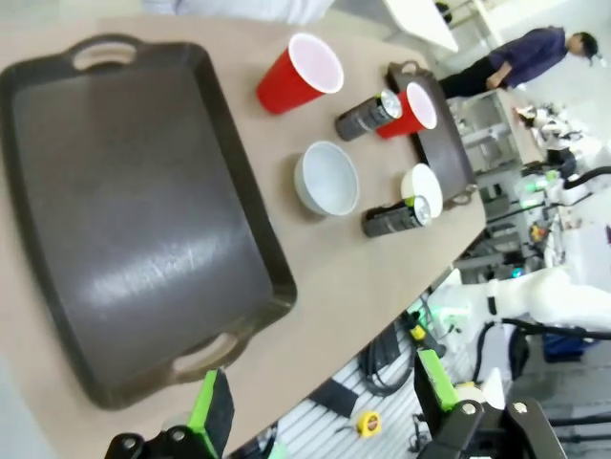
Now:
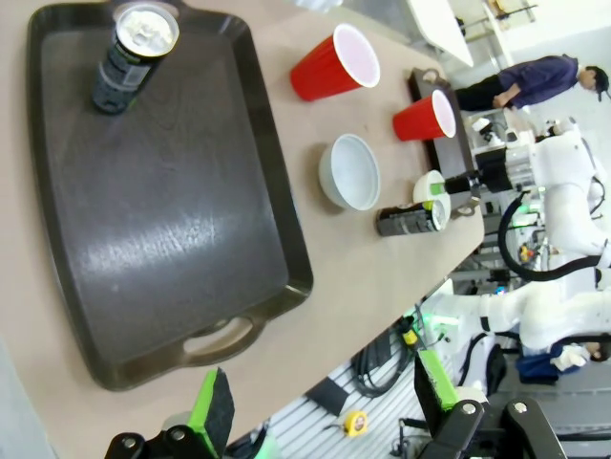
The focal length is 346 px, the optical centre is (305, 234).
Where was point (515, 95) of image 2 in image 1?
[506, 74]
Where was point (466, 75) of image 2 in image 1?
[457, 60]
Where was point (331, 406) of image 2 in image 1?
[341, 409]
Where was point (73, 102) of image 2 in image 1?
[47, 152]
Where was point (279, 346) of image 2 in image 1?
[269, 357]
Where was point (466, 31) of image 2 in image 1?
[452, 15]
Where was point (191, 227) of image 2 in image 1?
[169, 253]
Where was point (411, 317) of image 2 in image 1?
[417, 313]
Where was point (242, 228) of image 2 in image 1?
[219, 248]
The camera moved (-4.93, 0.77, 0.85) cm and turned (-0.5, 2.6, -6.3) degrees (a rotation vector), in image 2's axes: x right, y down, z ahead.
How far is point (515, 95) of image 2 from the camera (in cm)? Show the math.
In image 1: (506, 74)
Lens distortion: too large to triangulate
Depth ≈ 193.0 cm
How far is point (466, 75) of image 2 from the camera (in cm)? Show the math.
In image 1: (457, 60)
Lens distortion: too large to triangulate
Depth ≈ 335.4 cm
